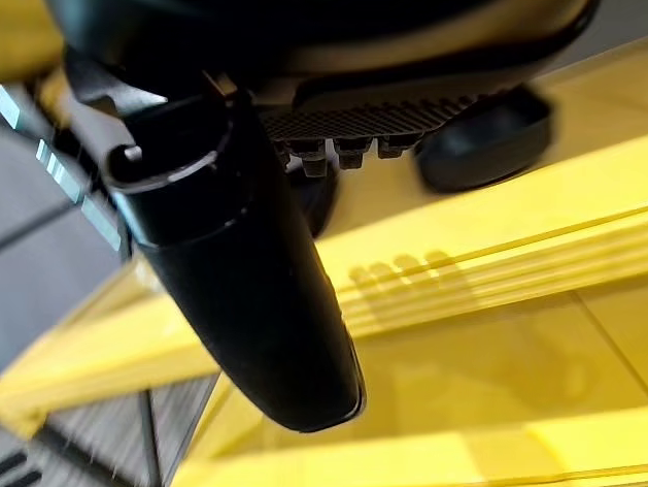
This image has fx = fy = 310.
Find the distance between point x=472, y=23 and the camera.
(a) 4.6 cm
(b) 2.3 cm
a
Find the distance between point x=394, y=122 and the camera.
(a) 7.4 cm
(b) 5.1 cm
a
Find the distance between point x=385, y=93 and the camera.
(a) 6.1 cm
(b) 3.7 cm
a
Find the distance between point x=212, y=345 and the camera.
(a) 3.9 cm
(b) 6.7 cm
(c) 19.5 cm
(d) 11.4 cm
b
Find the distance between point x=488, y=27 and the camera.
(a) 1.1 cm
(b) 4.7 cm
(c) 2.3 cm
b
